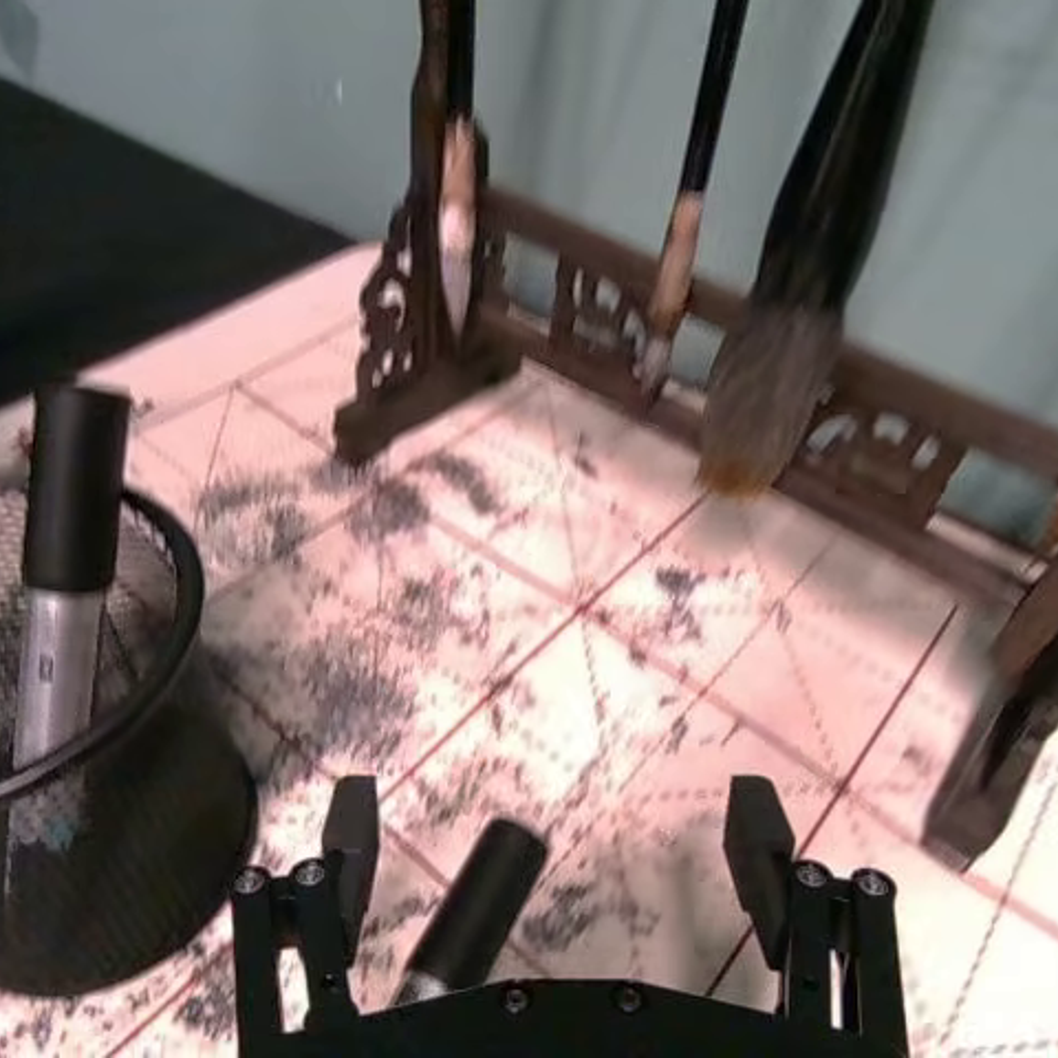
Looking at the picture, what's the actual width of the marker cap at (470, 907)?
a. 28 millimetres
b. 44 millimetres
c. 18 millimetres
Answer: c
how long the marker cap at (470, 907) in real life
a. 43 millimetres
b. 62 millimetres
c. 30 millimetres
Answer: a
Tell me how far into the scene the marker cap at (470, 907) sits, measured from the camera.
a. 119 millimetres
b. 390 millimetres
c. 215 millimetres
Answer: c
